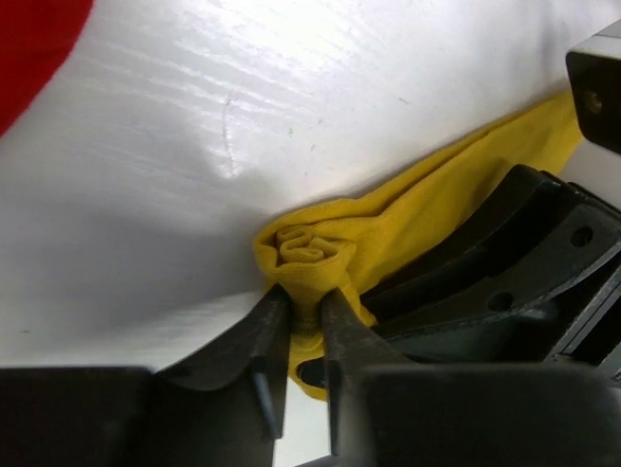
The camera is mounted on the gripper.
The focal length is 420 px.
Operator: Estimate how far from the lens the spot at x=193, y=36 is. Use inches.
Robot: 3.8 in.
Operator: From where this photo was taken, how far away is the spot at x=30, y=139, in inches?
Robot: 3.6 in.
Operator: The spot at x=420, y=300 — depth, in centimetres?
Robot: 17.1 cm.
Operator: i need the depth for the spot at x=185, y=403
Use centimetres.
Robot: 4.4 cm.
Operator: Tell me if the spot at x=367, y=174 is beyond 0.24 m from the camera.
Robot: No.
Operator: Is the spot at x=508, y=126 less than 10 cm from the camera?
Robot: No.
